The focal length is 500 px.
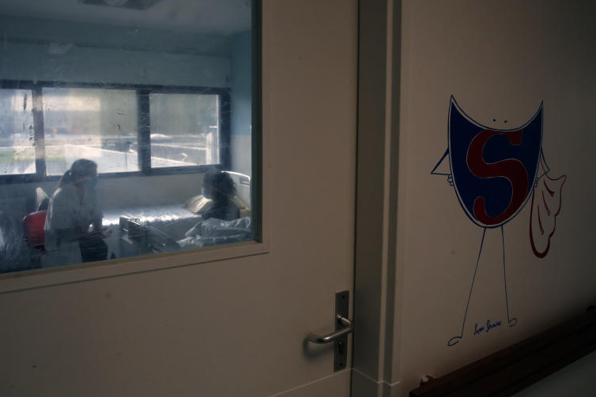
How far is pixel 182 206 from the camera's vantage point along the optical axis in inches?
50.0

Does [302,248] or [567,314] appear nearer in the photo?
[302,248]

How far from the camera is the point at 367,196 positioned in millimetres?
1533

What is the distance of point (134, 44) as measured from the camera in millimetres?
1163

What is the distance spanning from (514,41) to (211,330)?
1.47 metres

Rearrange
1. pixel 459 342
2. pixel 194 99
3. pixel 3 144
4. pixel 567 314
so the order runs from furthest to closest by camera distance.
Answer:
1. pixel 567 314
2. pixel 459 342
3. pixel 194 99
4. pixel 3 144

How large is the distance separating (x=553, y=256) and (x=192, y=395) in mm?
1610

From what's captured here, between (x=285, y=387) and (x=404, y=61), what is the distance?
3.34ft

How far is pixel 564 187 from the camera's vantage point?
2.12 meters

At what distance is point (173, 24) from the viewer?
1.20 meters

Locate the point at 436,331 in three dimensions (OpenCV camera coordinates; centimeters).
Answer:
(47, 45, 171)

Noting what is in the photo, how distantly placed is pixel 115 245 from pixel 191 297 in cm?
23

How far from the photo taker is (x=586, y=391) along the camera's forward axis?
8.03ft

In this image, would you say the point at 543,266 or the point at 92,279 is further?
the point at 543,266

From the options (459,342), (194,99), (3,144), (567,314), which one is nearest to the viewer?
(3,144)

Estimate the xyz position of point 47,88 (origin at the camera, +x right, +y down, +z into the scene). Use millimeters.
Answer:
(-533, -234, 1060)

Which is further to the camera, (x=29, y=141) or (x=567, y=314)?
(x=567, y=314)

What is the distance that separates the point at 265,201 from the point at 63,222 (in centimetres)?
51

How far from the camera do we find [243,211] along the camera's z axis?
4.51ft

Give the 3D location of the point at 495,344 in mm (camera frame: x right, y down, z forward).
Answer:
(760, 563, 1929)

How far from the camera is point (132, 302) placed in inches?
47.0

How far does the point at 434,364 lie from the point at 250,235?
0.83 meters

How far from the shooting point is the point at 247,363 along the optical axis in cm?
140
